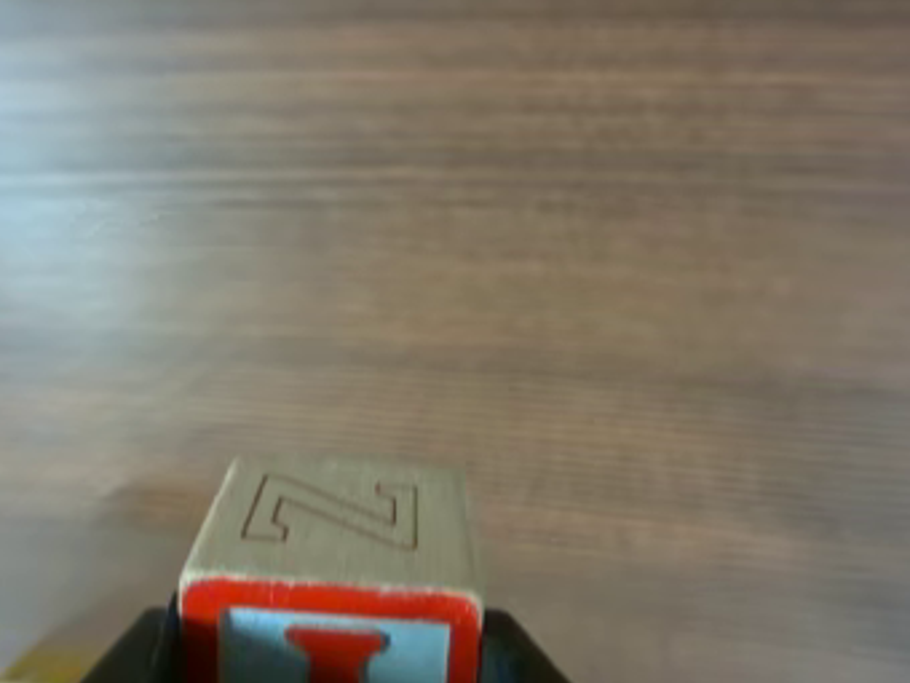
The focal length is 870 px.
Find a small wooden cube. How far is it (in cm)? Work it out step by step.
Pixel: (327, 603)
Edge pixels: (183, 634), (477, 634)
Size in the image = 477 − 183 = 294 px
Real size ≈ 2.9 cm
Depth = focal length × real size ÷ size in the image = 870 × 2.9 ÷ 294 = 8.6 cm
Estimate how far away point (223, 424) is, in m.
0.277
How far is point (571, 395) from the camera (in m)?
0.255
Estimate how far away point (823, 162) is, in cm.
23.7
